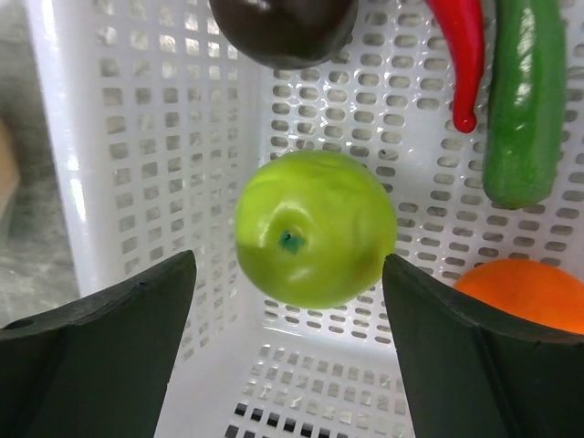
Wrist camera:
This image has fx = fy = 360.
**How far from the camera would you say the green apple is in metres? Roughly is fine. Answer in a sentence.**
The green apple sits 0.15 meters from the camera.

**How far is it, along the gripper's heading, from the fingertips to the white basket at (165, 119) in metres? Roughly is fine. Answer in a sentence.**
The forward offset of the white basket from the gripper's fingertips along the tool axis is 0.05 meters.

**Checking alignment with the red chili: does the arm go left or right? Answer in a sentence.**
The red chili lies to the gripper's right.

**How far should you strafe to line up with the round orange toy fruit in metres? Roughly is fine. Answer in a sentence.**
Seen from the wrist camera, the round orange toy fruit is offset from the fingertips by 0.11 meters to the right.

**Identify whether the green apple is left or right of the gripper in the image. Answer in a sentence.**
Compared with the jaws, the green apple is off to the right.

